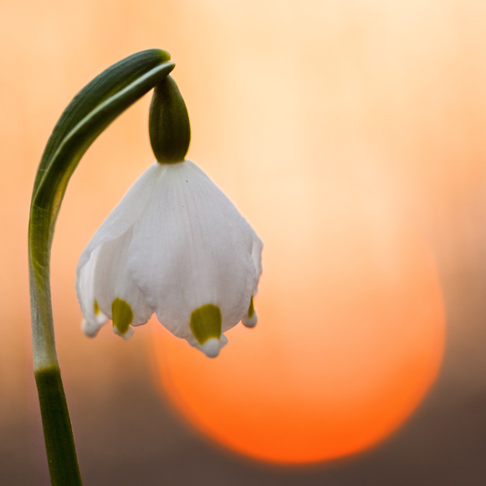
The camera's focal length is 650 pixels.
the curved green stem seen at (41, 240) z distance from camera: 2.8 in
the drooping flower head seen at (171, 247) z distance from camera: 2.9 in
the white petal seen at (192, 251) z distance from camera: 2.9 in
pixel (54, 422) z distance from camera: 2.7 in
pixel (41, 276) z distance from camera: 2.8 in
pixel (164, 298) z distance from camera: 2.8 in
